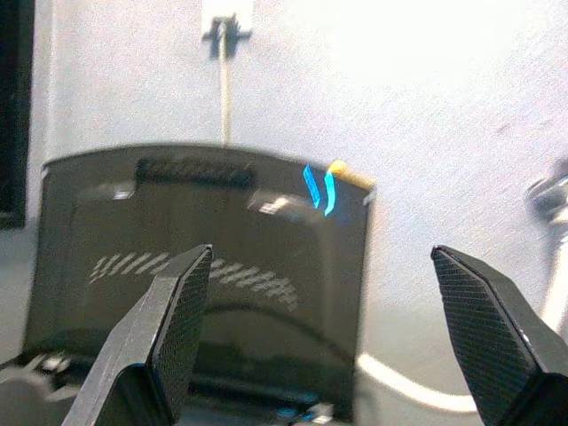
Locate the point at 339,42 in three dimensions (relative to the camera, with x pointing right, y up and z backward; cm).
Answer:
(8.4, 25.5, -54.9)

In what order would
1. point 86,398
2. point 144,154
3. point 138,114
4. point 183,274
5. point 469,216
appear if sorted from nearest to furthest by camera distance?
1. point 86,398
2. point 183,274
3. point 144,154
4. point 469,216
5. point 138,114

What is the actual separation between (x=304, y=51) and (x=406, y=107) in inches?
7.00

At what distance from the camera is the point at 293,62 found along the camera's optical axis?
557mm

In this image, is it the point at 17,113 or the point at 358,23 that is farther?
the point at 358,23

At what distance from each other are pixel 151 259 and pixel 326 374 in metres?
0.245

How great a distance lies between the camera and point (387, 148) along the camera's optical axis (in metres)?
0.544

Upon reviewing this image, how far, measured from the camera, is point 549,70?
514 mm

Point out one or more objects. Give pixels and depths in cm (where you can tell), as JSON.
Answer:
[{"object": "lid", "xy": [266, 240], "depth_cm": 41.3}, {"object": "wall socket", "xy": [226, 12]}, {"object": "white hose", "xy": [400, 391], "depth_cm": 36.9}]

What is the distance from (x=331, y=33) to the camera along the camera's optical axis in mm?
549

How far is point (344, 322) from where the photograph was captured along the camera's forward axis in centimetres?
40.5

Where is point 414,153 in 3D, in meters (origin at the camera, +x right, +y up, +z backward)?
(0.196, 0.084, -0.539)

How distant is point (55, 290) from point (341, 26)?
542 millimetres

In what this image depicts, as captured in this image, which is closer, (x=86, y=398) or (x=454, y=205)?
(x=86, y=398)

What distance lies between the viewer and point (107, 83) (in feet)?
1.971

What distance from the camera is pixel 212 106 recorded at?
0.575m

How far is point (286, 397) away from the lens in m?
0.411

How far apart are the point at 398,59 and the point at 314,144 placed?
0.177m
